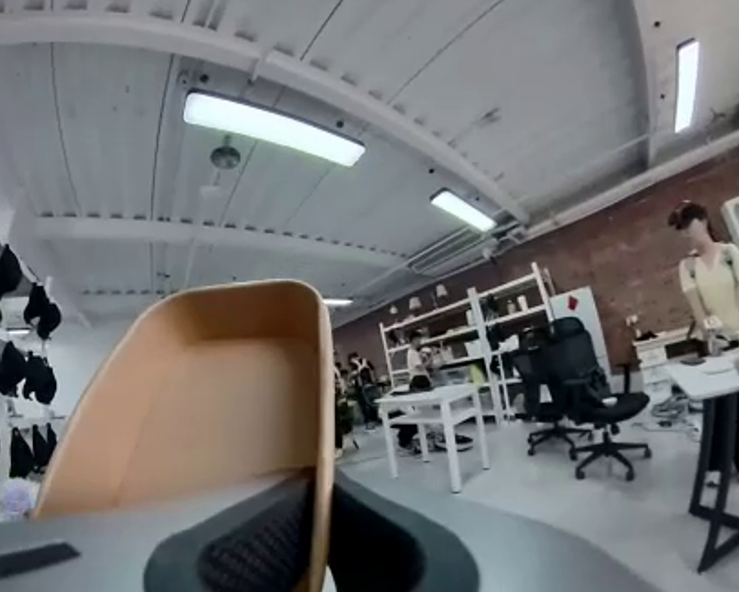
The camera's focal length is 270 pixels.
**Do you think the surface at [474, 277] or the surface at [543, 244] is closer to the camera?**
surface at [543, 244]

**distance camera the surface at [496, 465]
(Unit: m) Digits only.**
2.12

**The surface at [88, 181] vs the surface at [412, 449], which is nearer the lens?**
surface at [88, 181]

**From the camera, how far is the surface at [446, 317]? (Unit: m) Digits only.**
4.59

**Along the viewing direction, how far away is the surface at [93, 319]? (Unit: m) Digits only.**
3.60

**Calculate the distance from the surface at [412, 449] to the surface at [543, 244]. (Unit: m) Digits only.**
3.34

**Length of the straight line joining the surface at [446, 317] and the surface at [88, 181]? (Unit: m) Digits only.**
4.87

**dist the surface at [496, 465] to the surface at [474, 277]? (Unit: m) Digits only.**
3.02

